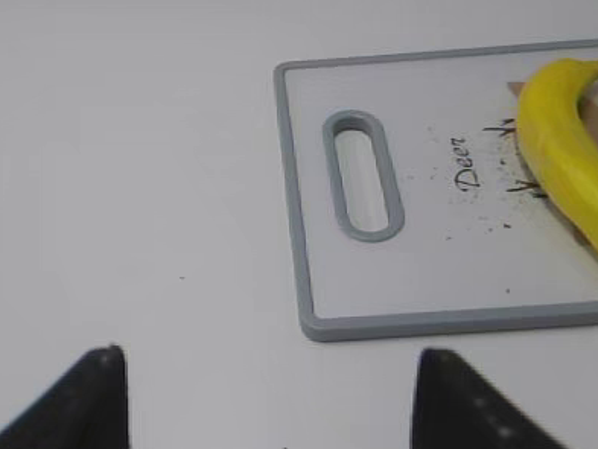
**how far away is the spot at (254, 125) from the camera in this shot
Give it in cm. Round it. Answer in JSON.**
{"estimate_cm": 51}

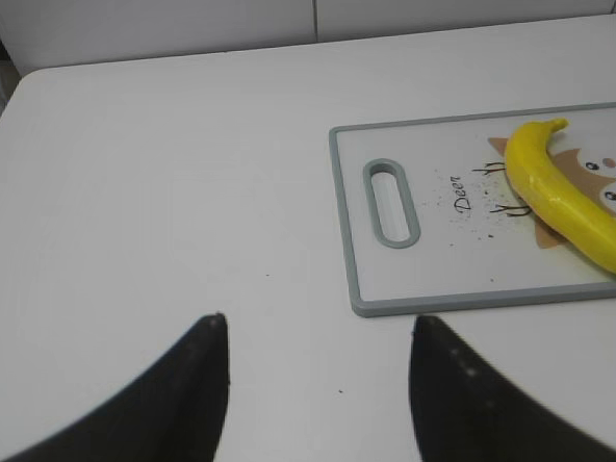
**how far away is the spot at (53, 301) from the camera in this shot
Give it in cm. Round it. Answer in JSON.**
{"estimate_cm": 43}

